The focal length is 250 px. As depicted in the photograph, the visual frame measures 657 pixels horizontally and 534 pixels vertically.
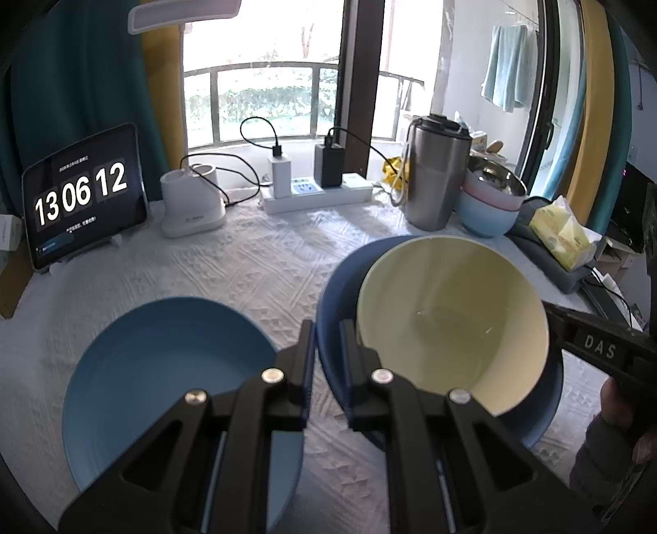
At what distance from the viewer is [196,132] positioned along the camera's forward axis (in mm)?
1506

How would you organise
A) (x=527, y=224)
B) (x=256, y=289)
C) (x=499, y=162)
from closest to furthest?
(x=256, y=289) < (x=527, y=224) < (x=499, y=162)

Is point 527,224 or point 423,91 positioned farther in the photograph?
point 423,91

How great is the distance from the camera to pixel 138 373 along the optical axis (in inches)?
5.87

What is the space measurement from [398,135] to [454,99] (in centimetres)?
68.4

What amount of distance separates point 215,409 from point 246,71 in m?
1.98

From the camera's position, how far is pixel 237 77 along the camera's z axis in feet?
4.41

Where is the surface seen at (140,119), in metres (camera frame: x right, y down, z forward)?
(-0.293, -0.229, 0.262)

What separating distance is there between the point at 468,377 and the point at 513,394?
0.147 feet

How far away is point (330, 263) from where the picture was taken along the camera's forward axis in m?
0.29

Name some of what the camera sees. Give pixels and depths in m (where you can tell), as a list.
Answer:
- clock tablet [82, 198]
- dark blue plate [334, 287]: 0.145 m
- cream bowl [448, 325]: 0.163 m
- white holder [190, 201]: 0.327 m

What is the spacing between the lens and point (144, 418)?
125 millimetres

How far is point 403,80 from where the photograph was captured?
1.71 m

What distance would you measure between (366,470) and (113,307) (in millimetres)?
291

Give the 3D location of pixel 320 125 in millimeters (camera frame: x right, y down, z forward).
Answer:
(-48, -1119, 1795)

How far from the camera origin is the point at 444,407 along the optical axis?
0.211 feet

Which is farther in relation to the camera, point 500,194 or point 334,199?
point 334,199

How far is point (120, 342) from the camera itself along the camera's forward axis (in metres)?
0.15
